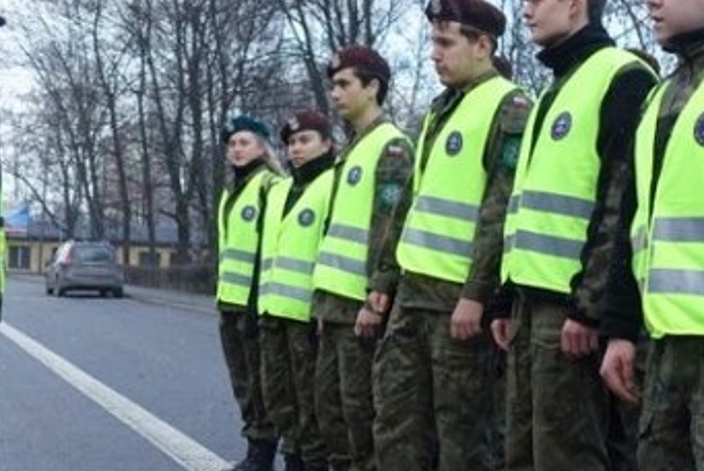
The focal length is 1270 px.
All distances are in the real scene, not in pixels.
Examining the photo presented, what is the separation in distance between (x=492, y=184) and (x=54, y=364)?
1002 centimetres

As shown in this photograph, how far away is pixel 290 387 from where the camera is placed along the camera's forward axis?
6257 millimetres

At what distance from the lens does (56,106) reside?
48.4 metres

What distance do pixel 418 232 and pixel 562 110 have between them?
90 centimetres

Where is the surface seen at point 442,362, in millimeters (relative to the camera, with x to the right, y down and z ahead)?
(325, 455, 4535)

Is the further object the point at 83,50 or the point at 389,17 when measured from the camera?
the point at 83,50

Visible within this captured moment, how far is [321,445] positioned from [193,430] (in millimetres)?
3006

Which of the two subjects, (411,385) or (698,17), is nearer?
(698,17)

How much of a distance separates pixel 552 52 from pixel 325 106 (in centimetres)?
2696

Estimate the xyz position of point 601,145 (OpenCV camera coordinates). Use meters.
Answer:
(0.75, -0.27, 3.85)

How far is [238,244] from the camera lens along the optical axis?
6.84 m

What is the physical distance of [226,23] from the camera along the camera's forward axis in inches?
1368

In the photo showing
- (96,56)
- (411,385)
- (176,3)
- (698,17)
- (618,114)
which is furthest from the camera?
(96,56)

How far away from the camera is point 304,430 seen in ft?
19.6

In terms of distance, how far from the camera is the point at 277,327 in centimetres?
626

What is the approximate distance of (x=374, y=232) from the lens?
524 centimetres

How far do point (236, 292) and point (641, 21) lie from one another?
12.8m

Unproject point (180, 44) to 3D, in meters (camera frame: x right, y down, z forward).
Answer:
(-4.84, -5.36, 36.59)

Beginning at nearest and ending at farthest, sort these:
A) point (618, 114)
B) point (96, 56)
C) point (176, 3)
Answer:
point (618, 114)
point (176, 3)
point (96, 56)

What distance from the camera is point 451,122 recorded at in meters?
4.68

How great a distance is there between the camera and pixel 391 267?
196 inches

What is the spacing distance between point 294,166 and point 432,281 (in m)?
1.75
